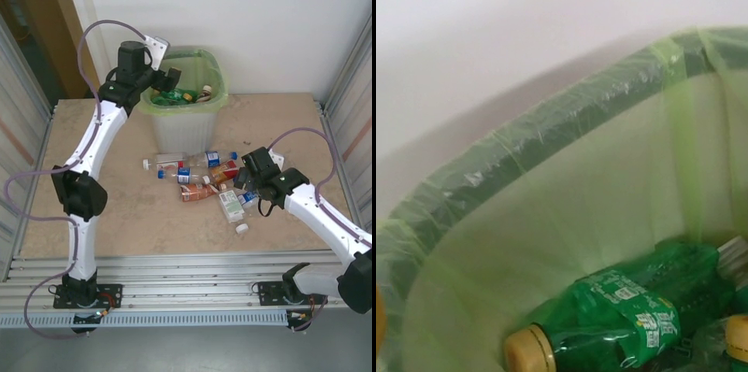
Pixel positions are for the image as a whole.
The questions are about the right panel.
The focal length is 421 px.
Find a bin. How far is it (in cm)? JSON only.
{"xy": [556, 117], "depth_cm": 20.6}
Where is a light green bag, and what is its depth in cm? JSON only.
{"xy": [503, 242], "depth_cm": 21.6}
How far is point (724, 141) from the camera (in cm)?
25.9
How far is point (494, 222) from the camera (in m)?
0.207
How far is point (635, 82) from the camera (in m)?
0.219
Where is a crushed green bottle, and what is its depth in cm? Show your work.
Position in the image: (632, 312)
Edge pixels: (595, 272), (638, 367)
Apparent size = sqrt((638 - 595)^2 + (367 - 272)^2) = 104 px
Real size: about 6.5 cm
Depth = focal length * real size / apparent size = 421 * 6.5 / 104 = 26.3 cm
